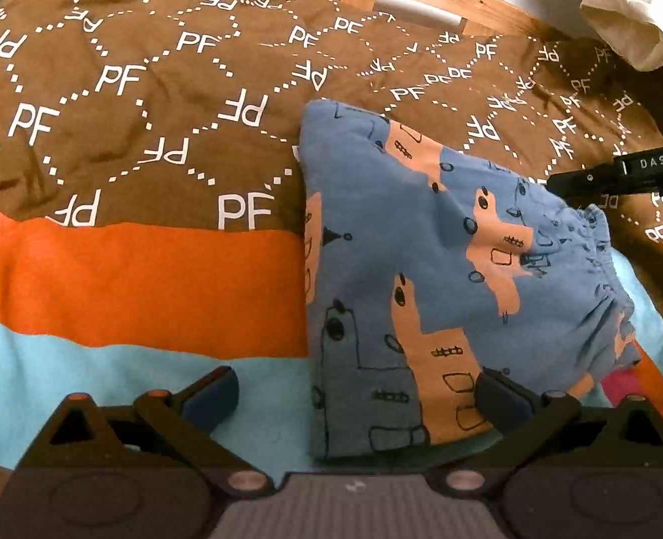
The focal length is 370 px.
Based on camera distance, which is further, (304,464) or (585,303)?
(585,303)

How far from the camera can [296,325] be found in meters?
0.168

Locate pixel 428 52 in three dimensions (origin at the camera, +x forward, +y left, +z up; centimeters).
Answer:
(39.3, -11.4, 27.0)

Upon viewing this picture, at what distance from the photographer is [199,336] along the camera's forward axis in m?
0.153

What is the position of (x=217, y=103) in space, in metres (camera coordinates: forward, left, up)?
(0.238, 0.082, 0.118)

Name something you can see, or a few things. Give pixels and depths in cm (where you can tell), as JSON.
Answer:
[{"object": "blue pants", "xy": [433, 255], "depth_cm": 17.3}, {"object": "orange band", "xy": [128, 280]}, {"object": "light blue band", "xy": [78, 376]}, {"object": "white sleeve", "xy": [654, 1]}]

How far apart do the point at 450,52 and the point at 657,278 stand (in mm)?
354

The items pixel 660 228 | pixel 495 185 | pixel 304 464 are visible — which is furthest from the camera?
pixel 660 228

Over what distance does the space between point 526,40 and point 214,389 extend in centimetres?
55.1

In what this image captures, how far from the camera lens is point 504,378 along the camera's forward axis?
0.114 meters

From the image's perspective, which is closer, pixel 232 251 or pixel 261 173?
pixel 232 251

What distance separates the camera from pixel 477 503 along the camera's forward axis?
0.049 meters

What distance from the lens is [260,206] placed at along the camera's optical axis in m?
0.202

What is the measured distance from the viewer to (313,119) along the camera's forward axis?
0.683 ft

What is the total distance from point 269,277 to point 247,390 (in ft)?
0.194

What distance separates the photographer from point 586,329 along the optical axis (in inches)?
6.78

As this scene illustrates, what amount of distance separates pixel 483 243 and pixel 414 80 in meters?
0.231

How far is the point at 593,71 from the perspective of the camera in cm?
37.5
